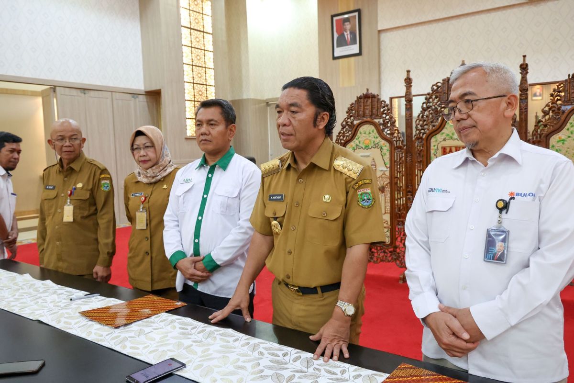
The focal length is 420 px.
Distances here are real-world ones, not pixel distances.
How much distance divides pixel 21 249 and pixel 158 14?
482 centimetres

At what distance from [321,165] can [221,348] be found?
2.39 feet

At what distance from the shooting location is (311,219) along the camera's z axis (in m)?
1.57

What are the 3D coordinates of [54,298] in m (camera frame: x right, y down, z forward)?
(-0.99, 0.45, 1.79)

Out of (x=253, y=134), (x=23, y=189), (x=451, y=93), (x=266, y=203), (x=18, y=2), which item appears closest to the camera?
(x=451, y=93)

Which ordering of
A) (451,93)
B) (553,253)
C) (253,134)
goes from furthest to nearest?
(253,134), (451,93), (553,253)

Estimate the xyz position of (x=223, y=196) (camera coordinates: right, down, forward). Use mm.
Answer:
(-325, 26, 2145)

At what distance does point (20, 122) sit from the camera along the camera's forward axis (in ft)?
27.0

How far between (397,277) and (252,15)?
24.4 ft

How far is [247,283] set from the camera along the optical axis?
1.71 metres

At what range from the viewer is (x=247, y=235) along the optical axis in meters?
2.05

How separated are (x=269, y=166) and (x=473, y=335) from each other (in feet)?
3.20

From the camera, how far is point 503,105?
1389 millimetres

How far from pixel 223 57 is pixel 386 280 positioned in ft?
22.4

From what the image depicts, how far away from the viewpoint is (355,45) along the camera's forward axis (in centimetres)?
767

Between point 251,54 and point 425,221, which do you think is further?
point 251,54

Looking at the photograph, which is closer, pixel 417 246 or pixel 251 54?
pixel 417 246

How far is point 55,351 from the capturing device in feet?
4.27

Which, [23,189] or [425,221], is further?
[23,189]

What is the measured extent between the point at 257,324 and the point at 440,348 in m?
0.63

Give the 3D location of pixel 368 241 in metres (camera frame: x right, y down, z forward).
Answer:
(0.29, 0.18, 1.48)

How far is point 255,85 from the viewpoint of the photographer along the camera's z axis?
982 centimetres

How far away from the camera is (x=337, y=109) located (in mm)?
7980
